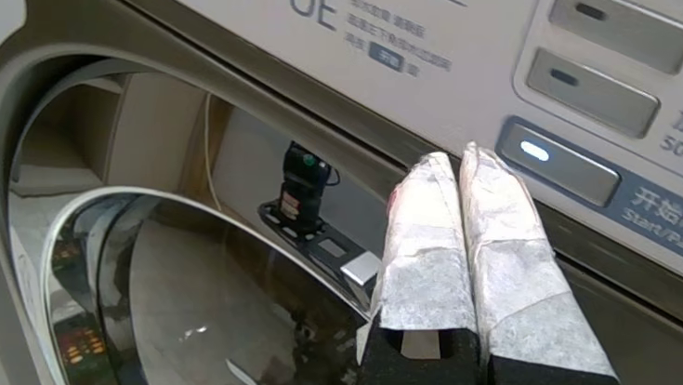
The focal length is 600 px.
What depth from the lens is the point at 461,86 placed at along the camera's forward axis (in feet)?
0.492

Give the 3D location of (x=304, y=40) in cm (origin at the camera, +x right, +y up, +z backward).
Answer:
(-1.0, 4.4, -17.8)

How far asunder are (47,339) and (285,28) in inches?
15.89

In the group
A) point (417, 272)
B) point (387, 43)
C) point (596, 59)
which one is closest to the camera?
point (417, 272)

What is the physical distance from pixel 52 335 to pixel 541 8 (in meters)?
0.459

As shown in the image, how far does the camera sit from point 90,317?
1.521 feet

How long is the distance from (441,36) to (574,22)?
0.034 metres

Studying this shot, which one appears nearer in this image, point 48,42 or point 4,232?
point 48,42

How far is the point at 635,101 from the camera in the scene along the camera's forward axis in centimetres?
12.3

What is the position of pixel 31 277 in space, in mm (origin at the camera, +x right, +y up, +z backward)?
(-222, -62, -459)

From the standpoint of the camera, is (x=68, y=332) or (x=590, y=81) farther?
(x=68, y=332)

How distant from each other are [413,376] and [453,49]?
0.092m

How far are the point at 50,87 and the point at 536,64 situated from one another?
0.926 feet

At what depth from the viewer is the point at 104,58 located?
27.7 cm

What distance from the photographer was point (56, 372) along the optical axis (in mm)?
521

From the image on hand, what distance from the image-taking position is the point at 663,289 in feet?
0.457

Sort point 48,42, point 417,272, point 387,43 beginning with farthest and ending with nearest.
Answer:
point 48,42 → point 387,43 → point 417,272

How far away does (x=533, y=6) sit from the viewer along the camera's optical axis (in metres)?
0.129

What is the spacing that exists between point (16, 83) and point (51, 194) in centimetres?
7.4

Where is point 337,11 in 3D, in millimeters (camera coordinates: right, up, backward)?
(-1, 49, -165)

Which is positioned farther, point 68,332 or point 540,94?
point 68,332

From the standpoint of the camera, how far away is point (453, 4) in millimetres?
141

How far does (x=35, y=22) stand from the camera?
0.930 ft
